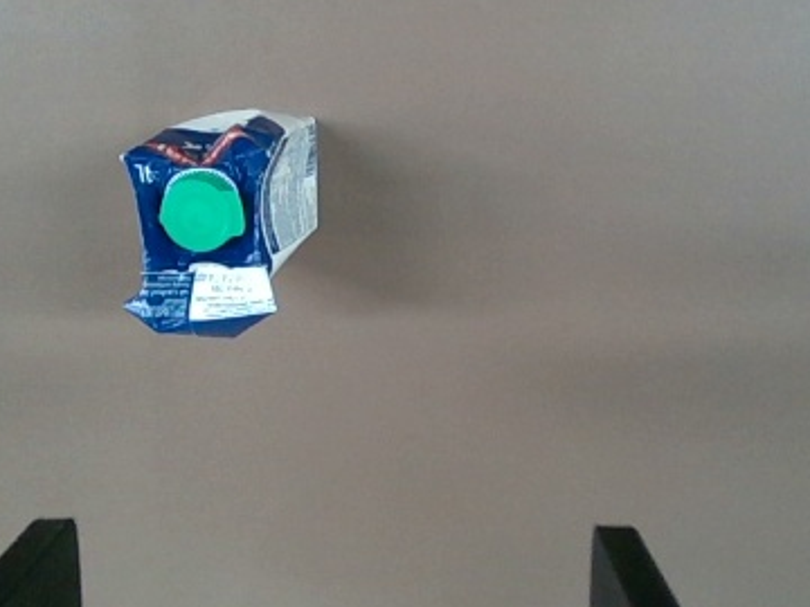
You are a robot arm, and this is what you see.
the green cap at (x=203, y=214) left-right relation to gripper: left
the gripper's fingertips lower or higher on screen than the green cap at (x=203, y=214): lower
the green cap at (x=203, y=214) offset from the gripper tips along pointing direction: 19.2 cm
